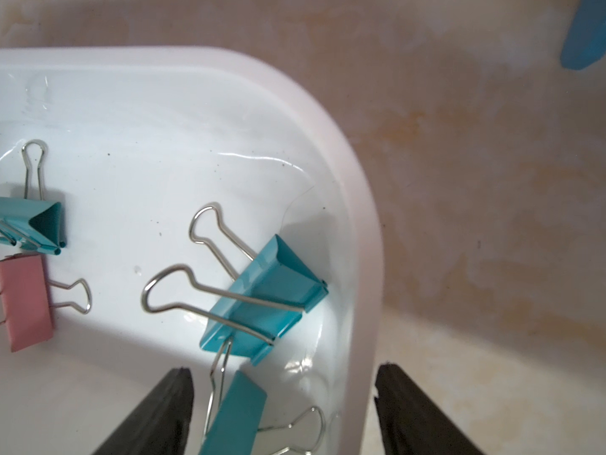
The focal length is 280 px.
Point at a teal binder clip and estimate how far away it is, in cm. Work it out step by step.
Pixel: (276, 289)
Edges: (199, 343), (273, 236)
Apparent size = sqrt((273 - 199)^2 + (343 - 236)^2) = 130 px
Real size ≈ 6.8 cm
Distance from the camera = focal length * real size / apparent size = 280 * 6.8 / 130 = 14.6 cm
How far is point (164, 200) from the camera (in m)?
0.154
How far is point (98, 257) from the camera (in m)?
0.172
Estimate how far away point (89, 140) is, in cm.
16.4
